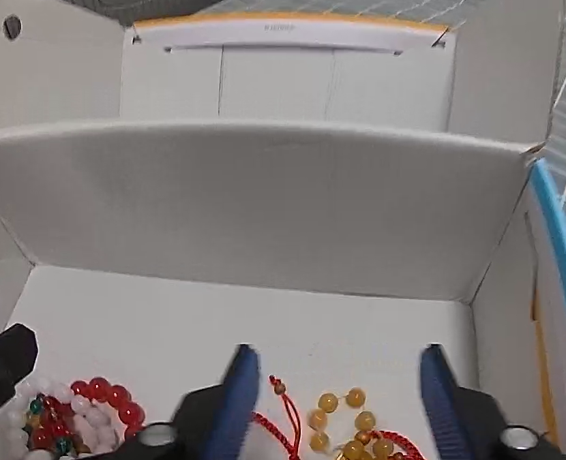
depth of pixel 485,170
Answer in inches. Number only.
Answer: 6.6
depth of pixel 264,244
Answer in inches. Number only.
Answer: 9.1
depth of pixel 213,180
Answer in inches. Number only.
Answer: 8.0
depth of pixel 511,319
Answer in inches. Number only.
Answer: 6.7
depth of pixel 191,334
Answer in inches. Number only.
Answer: 9.7
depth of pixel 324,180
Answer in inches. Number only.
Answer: 7.5
